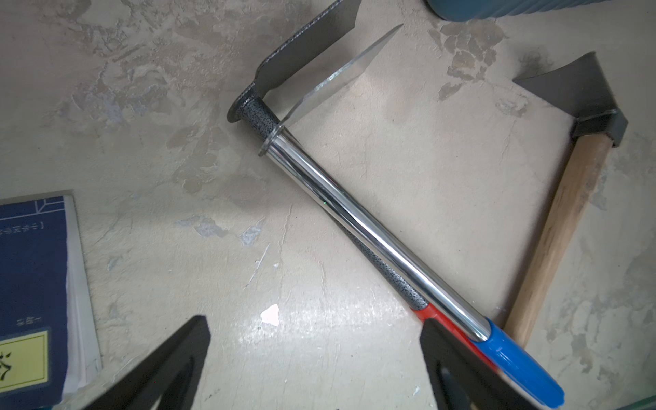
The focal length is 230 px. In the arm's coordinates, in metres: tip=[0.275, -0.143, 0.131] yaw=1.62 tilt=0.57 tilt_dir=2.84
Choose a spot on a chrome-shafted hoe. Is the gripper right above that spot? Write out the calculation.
Chrome-shafted hoe: at (372, 227)
Going straight down, the gripper lands at: (291, 267)
Offset right in the image ~ 0.056 m
Offset up in the image ~ 0.035 m
Image right, in the arm's axes = (cos(yaw), sin(yaw)) = (cos(1.62), sin(1.62)) = (-0.049, 0.999)
Image up, in the arm's axes = (-sin(yaw), cos(yaw)) = (-0.999, -0.049)
Move = offset right * image right + offset up * image up = 0.056 * (-0.049, 0.999) + 0.035 * (-0.999, -0.049) = (-0.038, 0.054) m
Goal = tip + move = (0.275, -0.143) + (-0.038, 0.054) = (0.237, -0.089) m
Length of the move = sqrt((-0.038)**2 + 0.054**2) = 0.066 m
Lined up (within 0.02 m)? 0.066 >= 0.02, so no
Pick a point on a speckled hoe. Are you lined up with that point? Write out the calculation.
Speckled hoe: at (257, 115)
Going straight down, the gripper lands at: (291, 267)
Offset right in the image ~ -0.028 m
Offset up in the image ~ 0.115 m
Image right, in the arm's axes = (cos(yaw), sin(yaw)) = (cos(1.62), sin(1.62)) = (-0.049, 0.999)
Image up, in the arm's axes = (-sin(yaw), cos(yaw)) = (-0.999, -0.049)
Move = offset right * image right + offset up * image up = -0.028 * (-0.049, 0.999) + 0.115 * (-0.999, -0.049) = (-0.114, -0.034) m
Goal = tip + move = (0.275, -0.143) + (-0.114, -0.034) = (0.161, -0.177) m
Length of the move = sqrt((-0.114)**2 + (-0.034)**2) = 0.119 m
Lined up (within 0.02 m)? 0.119 >= 0.02, so no
